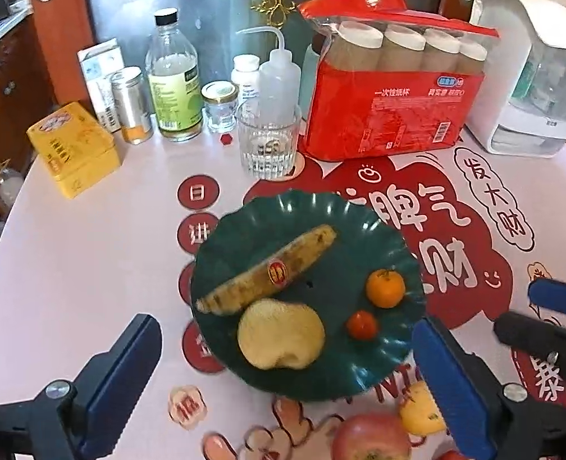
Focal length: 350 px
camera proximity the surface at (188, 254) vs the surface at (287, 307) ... The surface at (287, 307).
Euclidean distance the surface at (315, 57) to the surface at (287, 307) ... 36.8 centimetres.
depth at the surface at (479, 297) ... 36.3 centimetres.
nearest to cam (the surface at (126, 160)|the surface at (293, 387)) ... The surface at (293, 387).
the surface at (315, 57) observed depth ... 46.0 centimetres.
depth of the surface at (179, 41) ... 39.9 centimetres.
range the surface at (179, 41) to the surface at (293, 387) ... 43.2 centimetres.
